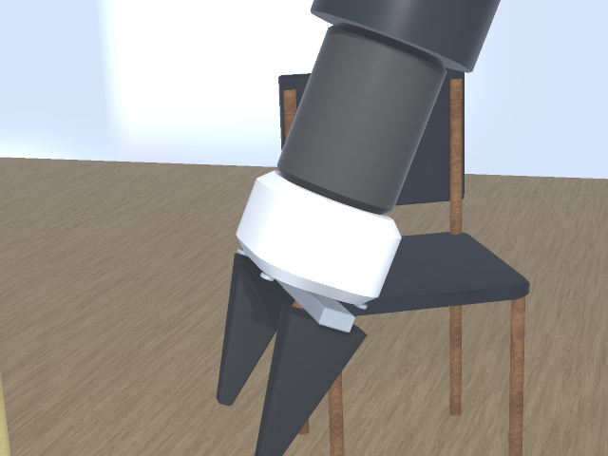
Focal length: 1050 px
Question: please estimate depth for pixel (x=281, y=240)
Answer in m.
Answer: Depth: 0.36 m.

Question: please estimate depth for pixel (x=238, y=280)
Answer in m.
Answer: Depth: 0.41 m.

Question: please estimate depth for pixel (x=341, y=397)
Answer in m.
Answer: Depth: 2.08 m.

